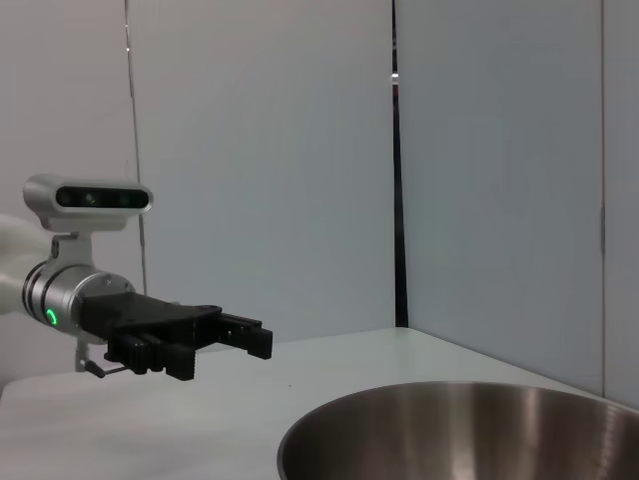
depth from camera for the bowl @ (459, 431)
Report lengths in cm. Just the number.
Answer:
40.1
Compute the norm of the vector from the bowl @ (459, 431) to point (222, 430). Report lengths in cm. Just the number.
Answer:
28.5
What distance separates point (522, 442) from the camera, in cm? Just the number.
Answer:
39.0
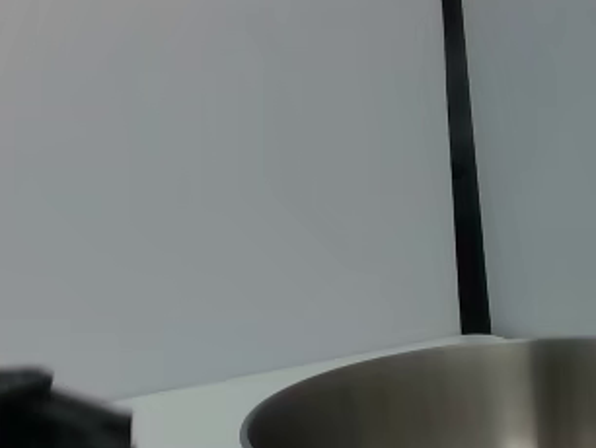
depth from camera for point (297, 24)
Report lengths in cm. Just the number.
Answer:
91.8
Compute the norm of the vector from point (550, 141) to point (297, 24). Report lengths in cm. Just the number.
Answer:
21.3
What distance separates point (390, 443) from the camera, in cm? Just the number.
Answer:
50.7
